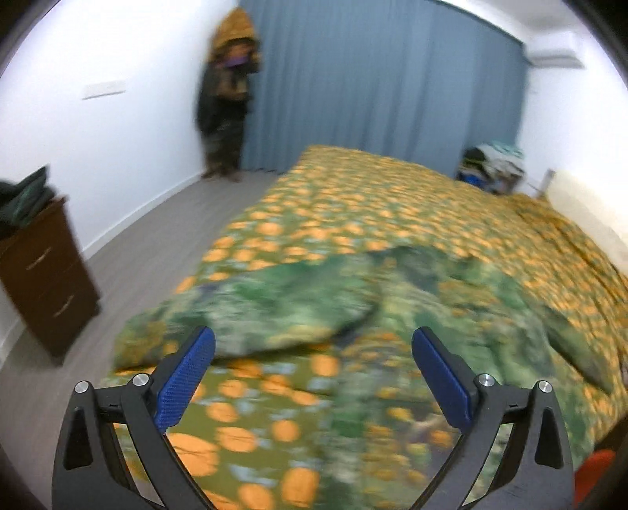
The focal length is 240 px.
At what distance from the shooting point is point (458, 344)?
32.5cm

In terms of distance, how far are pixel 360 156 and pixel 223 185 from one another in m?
1.304

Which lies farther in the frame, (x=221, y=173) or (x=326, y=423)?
(x=221, y=173)

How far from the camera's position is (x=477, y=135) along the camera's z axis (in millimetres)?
1851

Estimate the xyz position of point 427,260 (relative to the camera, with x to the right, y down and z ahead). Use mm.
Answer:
(258, -2, 500)

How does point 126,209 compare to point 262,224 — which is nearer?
point 262,224

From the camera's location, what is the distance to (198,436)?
0.178 meters

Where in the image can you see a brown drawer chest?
(47, 275)

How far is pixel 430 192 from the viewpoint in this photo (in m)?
1.090

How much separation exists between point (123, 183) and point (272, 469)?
1.763 meters

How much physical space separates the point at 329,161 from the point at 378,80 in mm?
1362

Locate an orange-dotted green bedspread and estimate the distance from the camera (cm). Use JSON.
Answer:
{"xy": [393, 196], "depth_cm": 90.7}

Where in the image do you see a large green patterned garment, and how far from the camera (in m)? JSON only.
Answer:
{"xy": [353, 298], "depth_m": 0.368}

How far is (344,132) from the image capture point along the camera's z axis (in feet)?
6.782

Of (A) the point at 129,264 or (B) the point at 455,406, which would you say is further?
(A) the point at 129,264

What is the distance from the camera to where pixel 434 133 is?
187.7 cm

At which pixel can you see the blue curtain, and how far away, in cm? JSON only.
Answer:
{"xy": [373, 79], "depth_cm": 170.9}

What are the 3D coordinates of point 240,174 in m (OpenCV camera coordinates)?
(-0.735, -0.909, 2.359)

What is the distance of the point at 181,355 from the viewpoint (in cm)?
8.0

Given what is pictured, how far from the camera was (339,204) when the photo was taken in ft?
2.476

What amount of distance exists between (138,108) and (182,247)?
1036 millimetres
